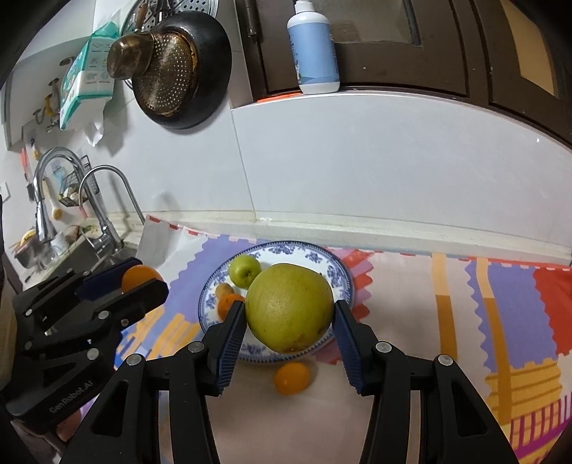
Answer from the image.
Would the big yellow-green fruit at (289, 298) need a longer hook than the small orange at (292, 377) to pull it in to the camera?
Answer:
No
If the two objects were slid sideways until they lined up along the camera's line of sight, which would block the other from view, the small orange at (292, 377) or the big yellow-green fruit at (289, 298)?
Answer:
The big yellow-green fruit
